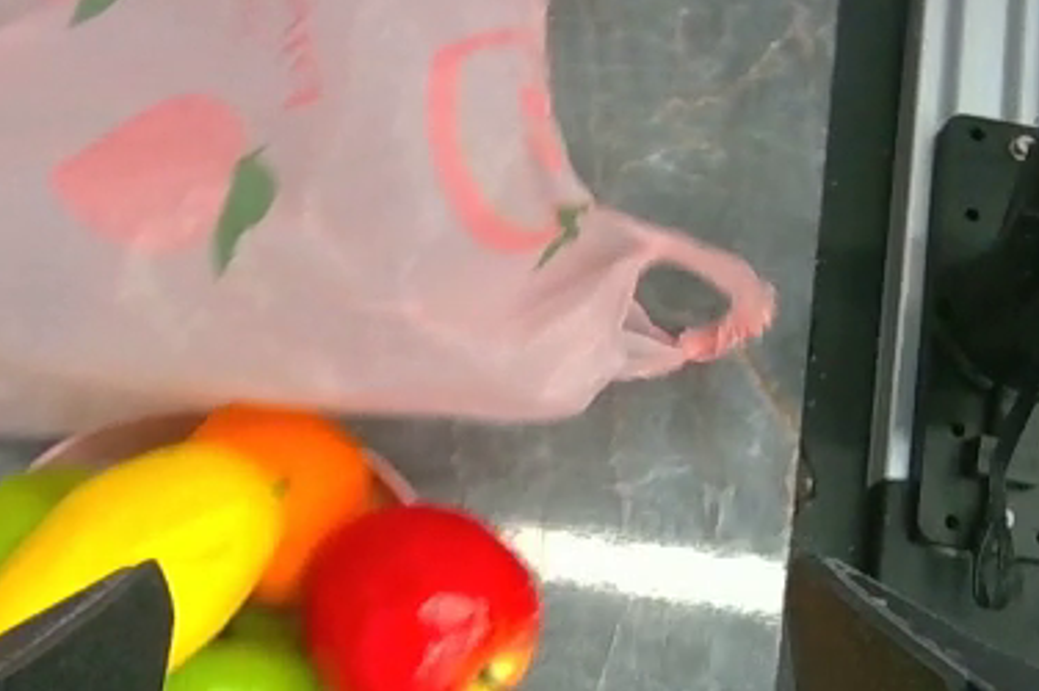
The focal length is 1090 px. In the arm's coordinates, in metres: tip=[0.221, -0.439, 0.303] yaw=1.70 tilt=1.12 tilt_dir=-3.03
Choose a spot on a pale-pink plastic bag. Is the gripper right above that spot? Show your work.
Pale-pink plastic bag: pixel (180, 59)
Where the gripper would land: (470, 662)
Error right in the picture ≈ -0.096 m
Error up in the picture ≈ 0.197 m
Picture right, in the arm's axes = (cos(yaw), sin(yaw)) = (cos(1.70), sin(1.70)) = (-0.129, 0.992)
Picture up, in the arm's axes = (-sin(yaw), cos(yaw)) = (-0.992, -0.129)
Move = error right × picture right + error up × picture up = -0.096 × (-0.129, 0.992) + 0.197 × (-0.992, -0.129) = (-0.183, -0.121) m
Target = tip + move = (0.221, -0.439) + (-0.183, -0.121) = (0.038, -0.560) m
Length of the move = √((-0.183)² + (-0.121)²) = 0.219 m
Lined up (within 0.02 m)? 0.219 ≥ 0.02, so no
